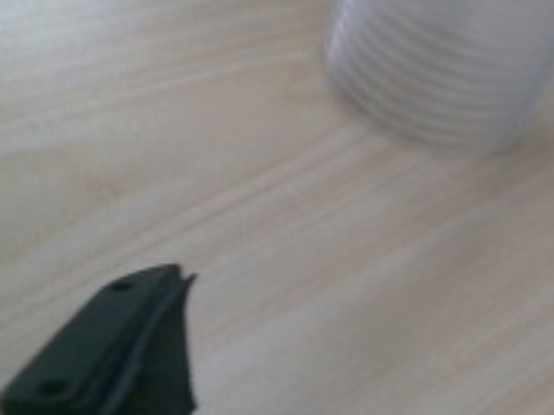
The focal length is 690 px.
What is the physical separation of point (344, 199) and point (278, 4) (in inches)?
3.30

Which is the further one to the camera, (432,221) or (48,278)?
(432,221)

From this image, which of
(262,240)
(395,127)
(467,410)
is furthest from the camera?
(395,127)

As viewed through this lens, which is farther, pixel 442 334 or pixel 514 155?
pixel 514 155

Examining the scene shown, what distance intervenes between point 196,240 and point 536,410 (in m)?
0.09

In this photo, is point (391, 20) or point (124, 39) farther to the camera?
point (124, 39)

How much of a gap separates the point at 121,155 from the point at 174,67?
0.127 ft

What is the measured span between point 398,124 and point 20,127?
0.10 meters

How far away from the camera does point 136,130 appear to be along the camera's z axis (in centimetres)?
19.0

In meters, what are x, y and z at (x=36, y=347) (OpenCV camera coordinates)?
(-0.050, 0.030, 0.147)

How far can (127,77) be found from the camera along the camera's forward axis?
202 millimetres

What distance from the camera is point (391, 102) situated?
0.20 meters

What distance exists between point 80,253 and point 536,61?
0.428 feet

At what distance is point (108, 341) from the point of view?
7.7 cm

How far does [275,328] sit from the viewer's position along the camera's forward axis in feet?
0.52

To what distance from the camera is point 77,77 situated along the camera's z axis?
0.651ft

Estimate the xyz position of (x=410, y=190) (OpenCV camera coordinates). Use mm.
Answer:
(39, -5, 196)

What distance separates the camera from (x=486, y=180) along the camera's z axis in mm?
205

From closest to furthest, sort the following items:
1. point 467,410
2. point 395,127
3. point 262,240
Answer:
point 467,410, point 262,240, point 395,127

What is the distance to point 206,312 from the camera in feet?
0.52

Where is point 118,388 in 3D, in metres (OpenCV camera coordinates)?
(-0.017, 0.019, 0.074)

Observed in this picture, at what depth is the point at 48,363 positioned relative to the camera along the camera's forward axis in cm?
7.3

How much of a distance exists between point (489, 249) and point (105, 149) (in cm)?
10.7
